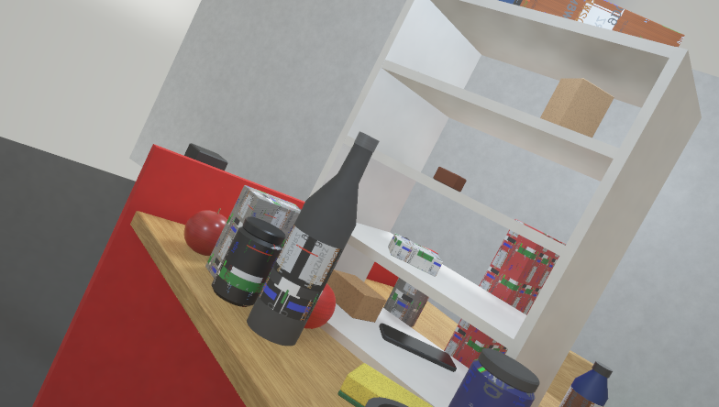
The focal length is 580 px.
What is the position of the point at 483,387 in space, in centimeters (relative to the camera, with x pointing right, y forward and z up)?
(14.3, 67.2, -21.2)

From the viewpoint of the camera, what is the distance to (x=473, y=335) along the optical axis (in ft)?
3.519

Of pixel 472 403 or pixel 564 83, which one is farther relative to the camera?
pixel 564 83

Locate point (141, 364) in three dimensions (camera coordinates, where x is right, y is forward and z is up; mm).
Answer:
(-443, 1178, -327)

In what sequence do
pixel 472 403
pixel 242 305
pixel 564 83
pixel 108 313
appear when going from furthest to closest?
pixel 108 313
pixel 564 83
pixel 242 305
pixel 472 403

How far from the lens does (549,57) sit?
0.951 metres

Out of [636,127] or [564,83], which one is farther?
[564,83]

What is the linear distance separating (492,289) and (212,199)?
22.04 inches

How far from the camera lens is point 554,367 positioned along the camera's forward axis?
0.933 m

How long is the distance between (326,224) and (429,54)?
0.433m

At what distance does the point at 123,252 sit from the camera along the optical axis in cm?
107.2

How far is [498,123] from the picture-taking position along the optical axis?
0.914 m

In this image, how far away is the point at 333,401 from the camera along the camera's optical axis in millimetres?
691

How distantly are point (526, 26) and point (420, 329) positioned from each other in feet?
2.093

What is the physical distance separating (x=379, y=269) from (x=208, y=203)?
49.9 cm

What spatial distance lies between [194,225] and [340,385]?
0.372 metres

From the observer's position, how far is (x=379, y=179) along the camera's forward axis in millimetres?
1083

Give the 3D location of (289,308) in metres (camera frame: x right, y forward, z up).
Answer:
(-0.093, 0.767, -0.138)

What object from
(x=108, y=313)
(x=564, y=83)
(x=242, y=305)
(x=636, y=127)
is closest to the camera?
(x=636, y=127)

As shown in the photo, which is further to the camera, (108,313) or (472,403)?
(108,313)

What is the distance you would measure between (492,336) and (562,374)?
1596 mm

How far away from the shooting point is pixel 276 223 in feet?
2.948

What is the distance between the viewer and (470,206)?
32.25 inches
